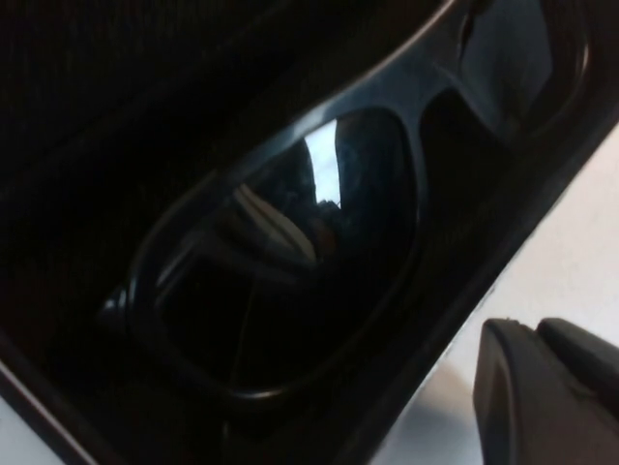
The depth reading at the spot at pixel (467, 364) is 12.9 cm.
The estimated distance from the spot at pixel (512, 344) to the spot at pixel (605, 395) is 1.5 cm.
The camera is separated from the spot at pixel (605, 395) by 8.4 cm.
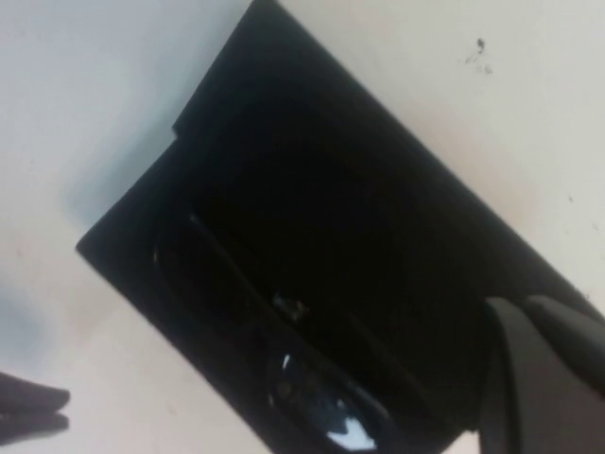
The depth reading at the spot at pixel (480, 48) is 25.3 cm.
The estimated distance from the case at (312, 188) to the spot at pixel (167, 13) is 11.1 cm.
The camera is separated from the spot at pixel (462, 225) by 23.9 cm.
